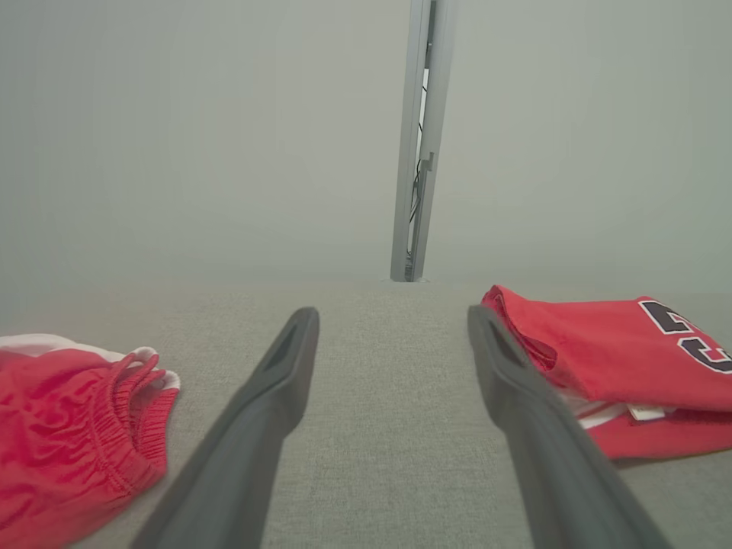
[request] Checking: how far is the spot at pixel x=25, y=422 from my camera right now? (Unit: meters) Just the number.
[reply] 0.220
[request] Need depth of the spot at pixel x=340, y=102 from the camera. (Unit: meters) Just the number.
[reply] 0.652
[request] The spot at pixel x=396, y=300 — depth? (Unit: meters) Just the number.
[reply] 0.433
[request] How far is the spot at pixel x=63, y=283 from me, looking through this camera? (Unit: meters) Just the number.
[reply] 0.759
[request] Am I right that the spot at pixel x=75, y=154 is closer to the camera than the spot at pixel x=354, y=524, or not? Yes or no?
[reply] no
